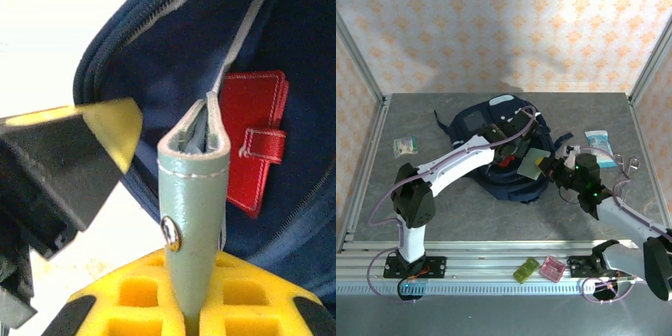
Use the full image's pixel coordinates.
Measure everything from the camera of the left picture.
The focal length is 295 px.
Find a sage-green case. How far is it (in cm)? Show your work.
Position in the image: (192, 216)
Edges: (160, 209), (225, 209)
Size in the image = 225 - 160 = 65 px
Physical size ≈ 1.3 cm
Depth = focal length * physical size / size in the image = 295 * 1.3 / 65 = 5.9 cm
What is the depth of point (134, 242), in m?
0.766
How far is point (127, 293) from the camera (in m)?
0.070
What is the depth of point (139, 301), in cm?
7.2
